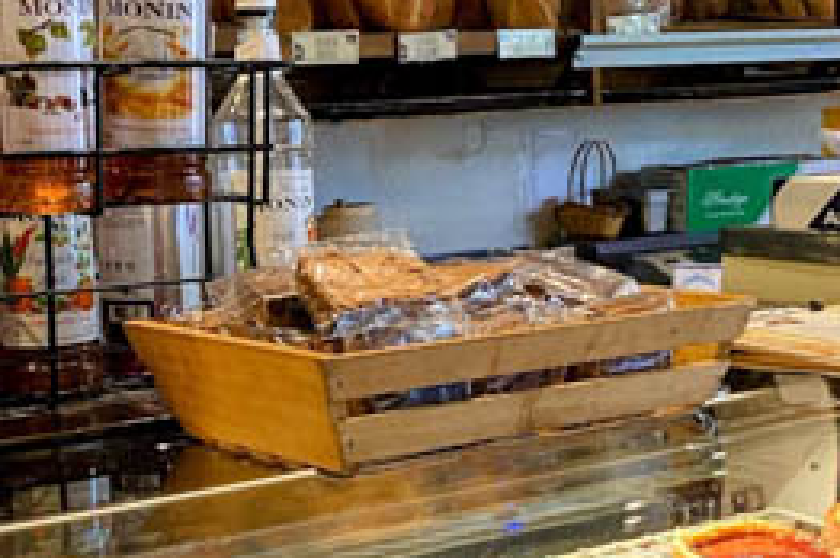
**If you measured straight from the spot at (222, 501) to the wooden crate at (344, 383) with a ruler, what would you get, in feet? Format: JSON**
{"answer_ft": 0.4}

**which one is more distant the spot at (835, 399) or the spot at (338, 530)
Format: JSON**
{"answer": "spot at (835, 399)"}

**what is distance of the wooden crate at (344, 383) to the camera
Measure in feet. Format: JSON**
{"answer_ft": 5.5}

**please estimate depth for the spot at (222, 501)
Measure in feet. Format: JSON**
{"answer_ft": 5.7}

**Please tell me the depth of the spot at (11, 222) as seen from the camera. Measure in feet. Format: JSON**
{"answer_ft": 5.7}

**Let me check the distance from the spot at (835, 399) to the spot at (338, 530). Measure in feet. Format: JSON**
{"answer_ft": 1.4}

